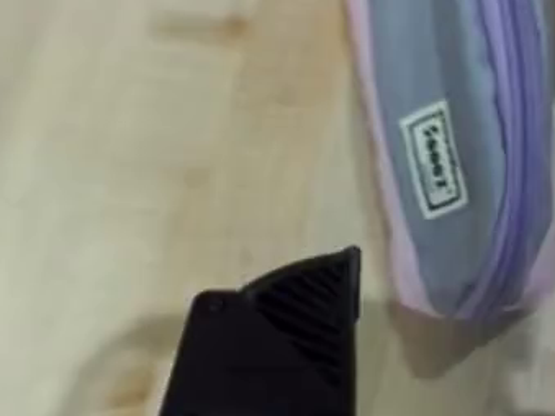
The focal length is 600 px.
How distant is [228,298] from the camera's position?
0.550 feet

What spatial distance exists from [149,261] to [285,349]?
132 millimetres

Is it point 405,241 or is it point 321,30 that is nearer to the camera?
point 405,241

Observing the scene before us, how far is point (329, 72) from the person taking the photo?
28.5cm

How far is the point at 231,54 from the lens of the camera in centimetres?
29.2

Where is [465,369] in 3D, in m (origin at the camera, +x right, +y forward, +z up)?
(0.080, 0.244, -0.069)

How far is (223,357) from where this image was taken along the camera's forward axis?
0.149 m

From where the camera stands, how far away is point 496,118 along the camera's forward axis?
176mm

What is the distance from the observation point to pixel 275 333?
0.156 m

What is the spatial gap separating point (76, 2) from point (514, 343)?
10.15 inches

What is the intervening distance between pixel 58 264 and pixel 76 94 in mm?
79

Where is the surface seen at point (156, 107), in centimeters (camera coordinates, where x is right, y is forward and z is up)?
(-5.4, 28.7, 4.6)

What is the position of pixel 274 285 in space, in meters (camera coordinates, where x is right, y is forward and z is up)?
(-0.001, 0.173, -0.022)

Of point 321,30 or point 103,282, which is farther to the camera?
point 321,30

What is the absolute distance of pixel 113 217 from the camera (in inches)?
10.81

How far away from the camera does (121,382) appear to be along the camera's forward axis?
25.5 cm

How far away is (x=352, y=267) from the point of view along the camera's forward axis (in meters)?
0.181

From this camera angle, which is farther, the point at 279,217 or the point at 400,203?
the point at 279,217

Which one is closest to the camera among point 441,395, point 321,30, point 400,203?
point 400,203

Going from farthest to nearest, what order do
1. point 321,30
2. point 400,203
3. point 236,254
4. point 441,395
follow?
point 321,30 > point 236,254 > point 441,395 > point 400,203

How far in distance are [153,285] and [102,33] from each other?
0.406 ft

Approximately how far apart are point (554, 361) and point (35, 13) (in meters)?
0.286

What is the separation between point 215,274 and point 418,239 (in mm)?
95
